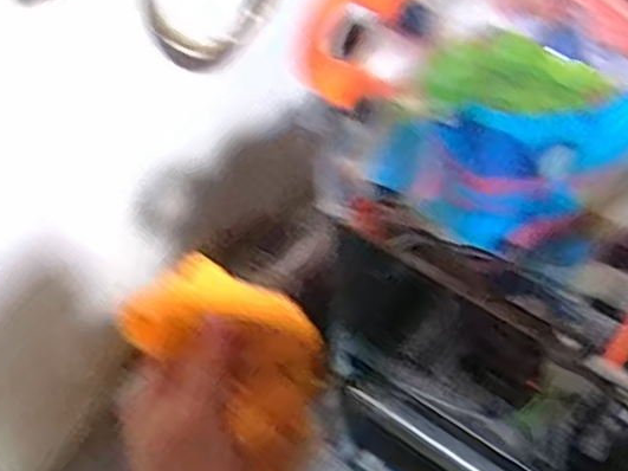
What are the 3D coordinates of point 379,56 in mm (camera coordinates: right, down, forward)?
(24, -67, 278)

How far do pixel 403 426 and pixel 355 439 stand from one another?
14.0cm

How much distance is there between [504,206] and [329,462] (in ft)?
1.461

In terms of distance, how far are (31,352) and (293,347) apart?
24.3 centimetres

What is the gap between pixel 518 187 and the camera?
25.0 centimetres

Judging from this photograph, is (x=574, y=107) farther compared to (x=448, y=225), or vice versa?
(x=448, y=225)

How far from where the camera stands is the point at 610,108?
235 mm

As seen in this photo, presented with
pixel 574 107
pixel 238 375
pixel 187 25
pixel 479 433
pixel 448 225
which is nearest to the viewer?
pixel 574 107

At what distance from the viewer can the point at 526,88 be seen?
24.2cm

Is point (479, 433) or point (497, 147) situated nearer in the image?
point (497, 147)

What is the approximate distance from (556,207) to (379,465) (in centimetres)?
44.6

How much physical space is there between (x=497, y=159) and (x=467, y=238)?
1.33 inches

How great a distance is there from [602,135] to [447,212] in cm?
5.9

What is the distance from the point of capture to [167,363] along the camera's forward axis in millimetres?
387

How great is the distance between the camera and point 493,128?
247 mm

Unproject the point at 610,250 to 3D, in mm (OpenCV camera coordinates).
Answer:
(105, 5, 259)

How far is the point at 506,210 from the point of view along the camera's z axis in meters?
0.255

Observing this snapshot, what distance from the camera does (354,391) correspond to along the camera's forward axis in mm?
533

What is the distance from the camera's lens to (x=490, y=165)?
0.251m

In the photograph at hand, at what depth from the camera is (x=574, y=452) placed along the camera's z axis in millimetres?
445

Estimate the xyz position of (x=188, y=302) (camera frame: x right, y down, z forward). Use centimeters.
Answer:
(-6.3, 3.3, 38.4)

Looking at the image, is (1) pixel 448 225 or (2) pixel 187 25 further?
(2) pixel 187 25

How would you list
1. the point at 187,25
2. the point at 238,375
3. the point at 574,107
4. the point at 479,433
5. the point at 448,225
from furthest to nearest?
the point at 187,25
the point at 479,433
the point at 238,375
the point at 448,225
the point at 574,107
